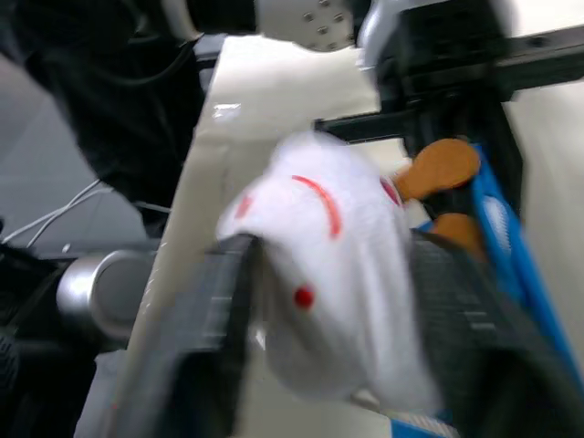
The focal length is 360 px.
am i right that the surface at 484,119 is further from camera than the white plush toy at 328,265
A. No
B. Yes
B
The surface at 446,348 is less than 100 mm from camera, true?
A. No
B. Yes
B
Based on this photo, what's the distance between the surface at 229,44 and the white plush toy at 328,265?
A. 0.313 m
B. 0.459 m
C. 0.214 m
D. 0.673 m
A
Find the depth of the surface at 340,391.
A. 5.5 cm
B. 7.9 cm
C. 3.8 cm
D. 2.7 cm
B
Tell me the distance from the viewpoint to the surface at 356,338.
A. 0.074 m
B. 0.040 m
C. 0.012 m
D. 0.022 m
A
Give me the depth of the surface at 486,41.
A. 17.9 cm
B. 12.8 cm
B
